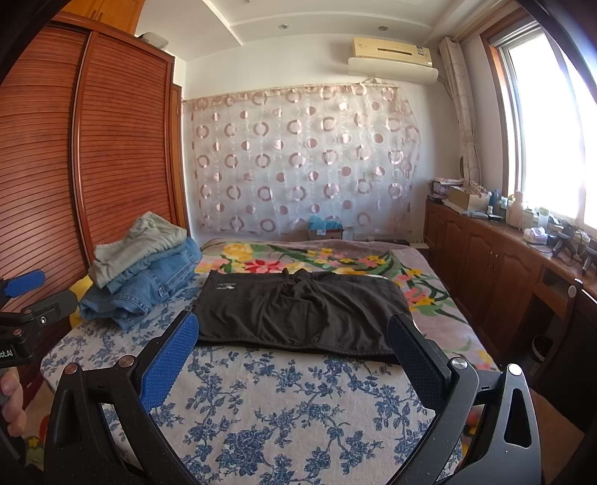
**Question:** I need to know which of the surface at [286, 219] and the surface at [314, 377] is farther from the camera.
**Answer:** The surface at [286, 219]

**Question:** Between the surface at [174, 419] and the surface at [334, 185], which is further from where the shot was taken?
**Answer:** The surface at [334, 185]

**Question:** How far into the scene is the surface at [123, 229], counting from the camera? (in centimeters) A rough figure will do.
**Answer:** 90 cm

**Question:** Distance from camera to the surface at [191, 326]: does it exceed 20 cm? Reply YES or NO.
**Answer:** NO

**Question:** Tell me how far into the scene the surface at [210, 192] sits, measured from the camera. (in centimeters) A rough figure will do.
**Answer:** 224 cm

